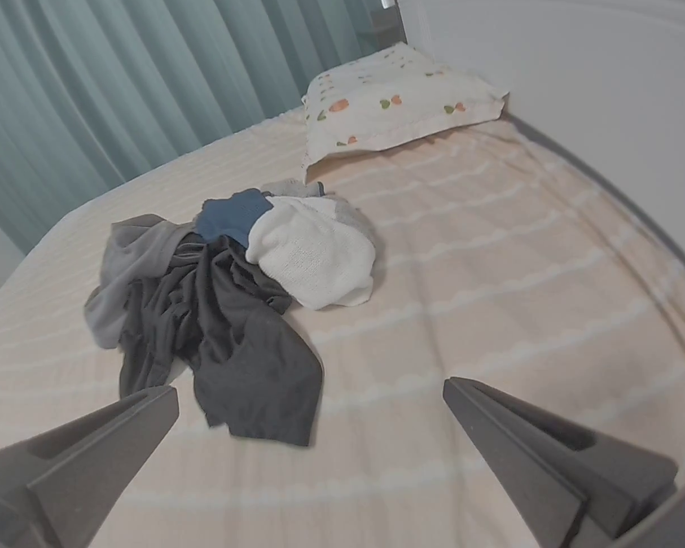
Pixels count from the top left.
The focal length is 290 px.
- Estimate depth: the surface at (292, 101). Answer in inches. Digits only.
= 50.6
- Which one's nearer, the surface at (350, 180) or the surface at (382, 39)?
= surface at (350, 180)
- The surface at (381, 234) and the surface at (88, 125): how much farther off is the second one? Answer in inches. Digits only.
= 29.3
